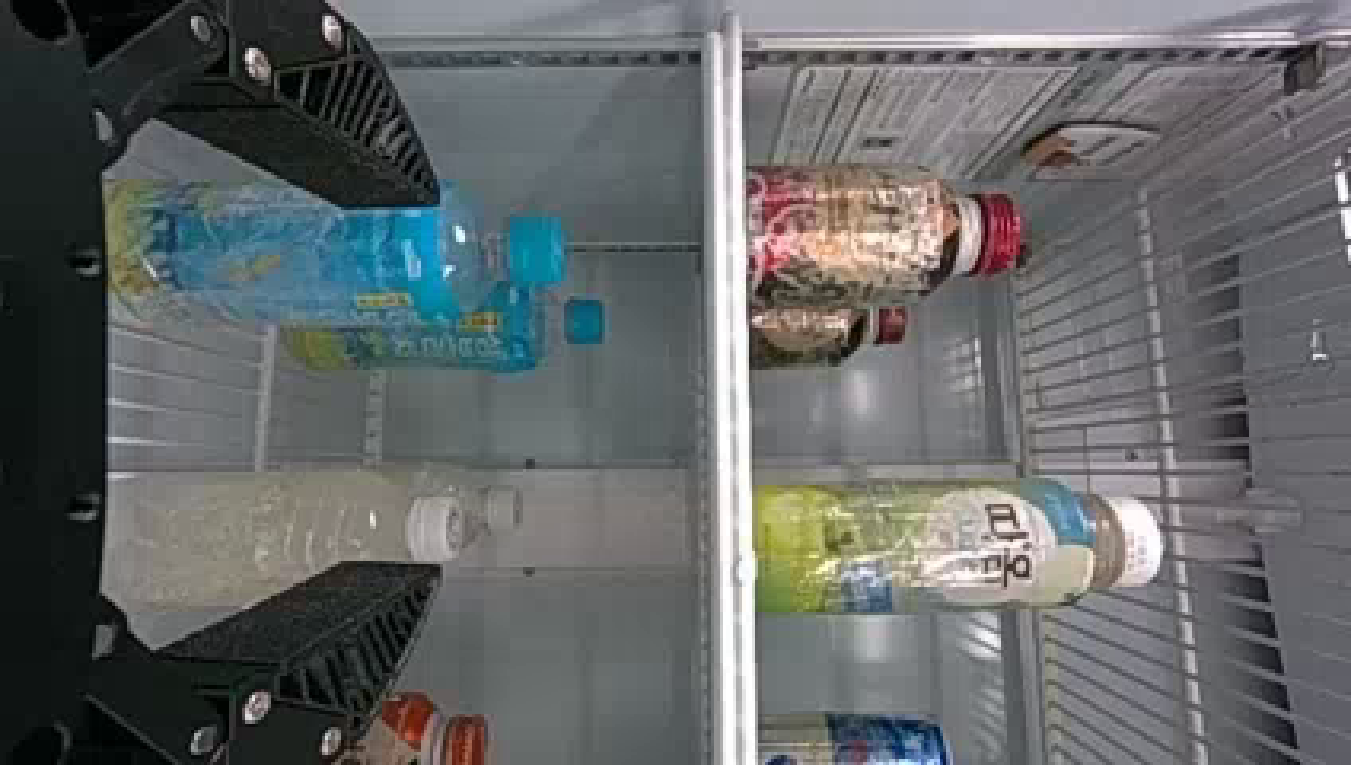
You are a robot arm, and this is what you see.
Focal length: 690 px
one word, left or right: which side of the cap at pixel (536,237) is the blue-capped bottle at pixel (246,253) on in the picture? left
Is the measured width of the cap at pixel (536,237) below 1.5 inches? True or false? True
